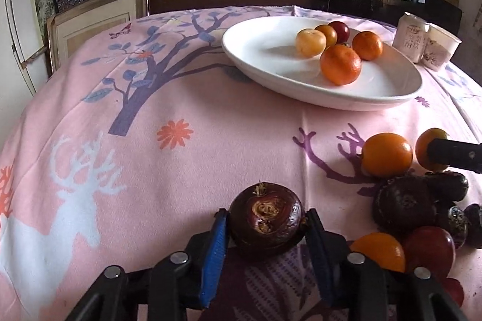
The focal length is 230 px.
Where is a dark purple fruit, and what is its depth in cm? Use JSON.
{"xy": [446, 185], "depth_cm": 12.2}
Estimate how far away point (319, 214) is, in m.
0.142
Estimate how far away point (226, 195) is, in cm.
14.6
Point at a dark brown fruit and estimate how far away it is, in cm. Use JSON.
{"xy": [264, 213], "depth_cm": 11.0}
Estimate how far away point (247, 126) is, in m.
0.188
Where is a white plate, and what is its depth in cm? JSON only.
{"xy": [260, 46], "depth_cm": 28.4}
